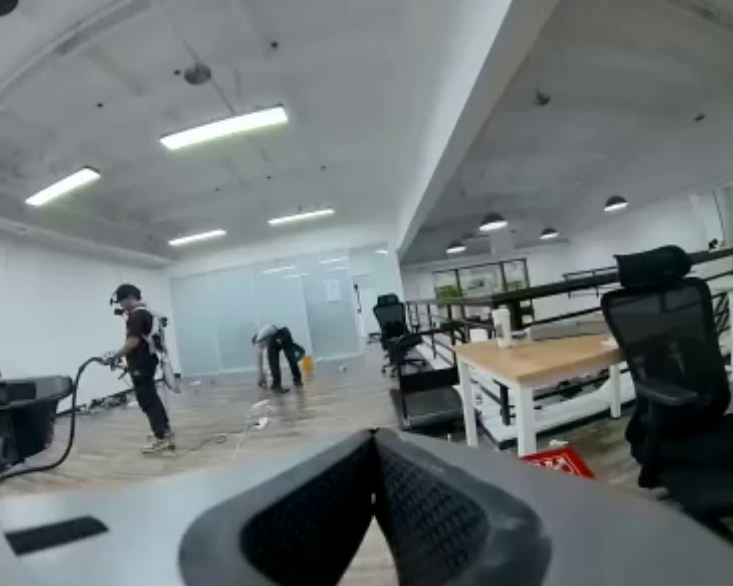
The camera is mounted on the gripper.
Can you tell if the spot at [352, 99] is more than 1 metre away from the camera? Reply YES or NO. YES
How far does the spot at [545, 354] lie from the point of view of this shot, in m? The spot at [545, 354] sits about 1.160 metres away.
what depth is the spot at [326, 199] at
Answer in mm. 5946 millimetres, roughly.
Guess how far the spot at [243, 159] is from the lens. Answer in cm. The camera is 431.9 centimetres from the spot at [243, 159].
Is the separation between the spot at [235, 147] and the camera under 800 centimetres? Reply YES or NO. YES
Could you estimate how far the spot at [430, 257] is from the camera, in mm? I'd estimate 6053 millimetres.
